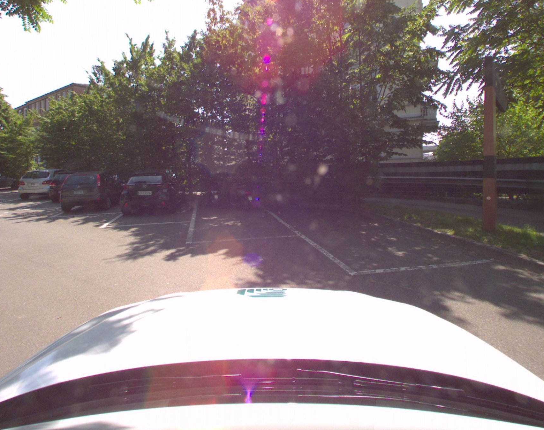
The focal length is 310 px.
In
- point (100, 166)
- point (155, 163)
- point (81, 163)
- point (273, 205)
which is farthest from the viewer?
point (81, 163)

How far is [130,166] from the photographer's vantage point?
15971 millimetres

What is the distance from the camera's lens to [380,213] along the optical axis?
8.55 m

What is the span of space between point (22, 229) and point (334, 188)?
9.23 metres

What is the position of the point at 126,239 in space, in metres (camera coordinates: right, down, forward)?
(-3.22, 0.52, 6.84)

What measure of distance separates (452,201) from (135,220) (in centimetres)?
1096

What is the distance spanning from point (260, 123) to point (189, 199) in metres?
4.90

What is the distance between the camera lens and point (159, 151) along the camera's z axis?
14.4 m

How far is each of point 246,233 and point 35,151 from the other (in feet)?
75.3

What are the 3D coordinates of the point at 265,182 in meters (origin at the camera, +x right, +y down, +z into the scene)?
(-0.29, -1.28, 12.16)

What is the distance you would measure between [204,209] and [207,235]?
162 inches

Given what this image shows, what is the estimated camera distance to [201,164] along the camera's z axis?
13.4m

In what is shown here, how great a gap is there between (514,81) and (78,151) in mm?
21845

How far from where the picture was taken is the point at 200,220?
8.82 m

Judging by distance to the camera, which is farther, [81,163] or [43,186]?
[81,163]

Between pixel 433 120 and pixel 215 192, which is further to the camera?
pixel 433 120

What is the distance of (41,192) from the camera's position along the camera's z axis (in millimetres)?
15553

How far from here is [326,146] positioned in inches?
372

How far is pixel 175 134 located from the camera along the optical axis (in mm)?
12609

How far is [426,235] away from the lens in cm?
666

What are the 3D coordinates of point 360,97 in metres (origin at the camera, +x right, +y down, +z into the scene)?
(2.72, -3.60, 9.32)

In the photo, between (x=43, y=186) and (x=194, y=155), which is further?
(x=43, y=186)

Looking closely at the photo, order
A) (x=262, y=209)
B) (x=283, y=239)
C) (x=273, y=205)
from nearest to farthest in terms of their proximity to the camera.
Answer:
(x=283, y=239)
(x=262, y=209)
(x=273, y=205)
